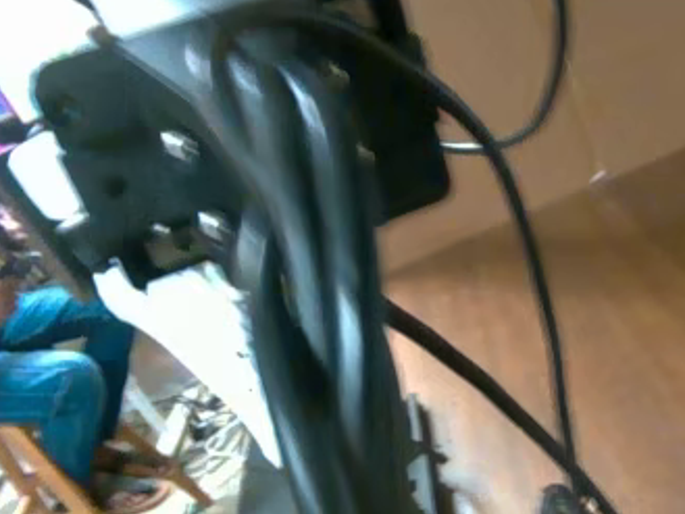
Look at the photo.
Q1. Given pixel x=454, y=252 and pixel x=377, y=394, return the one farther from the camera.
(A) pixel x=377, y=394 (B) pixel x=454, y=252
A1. (B) pixel x=454, y=252

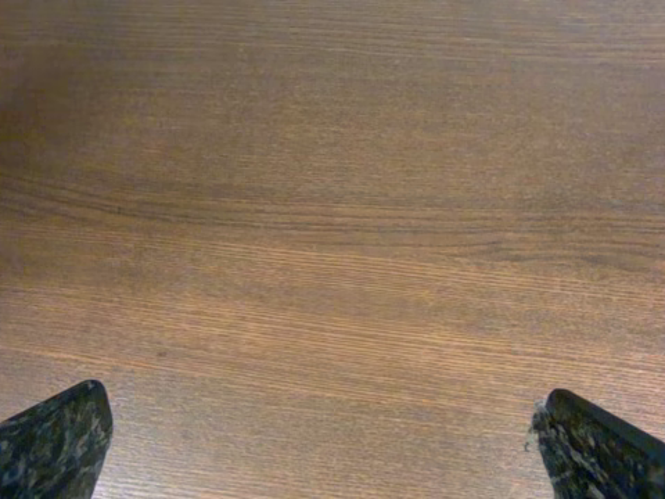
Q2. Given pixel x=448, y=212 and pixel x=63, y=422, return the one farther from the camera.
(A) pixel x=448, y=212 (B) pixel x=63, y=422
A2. (A) pixel x=448, y=212

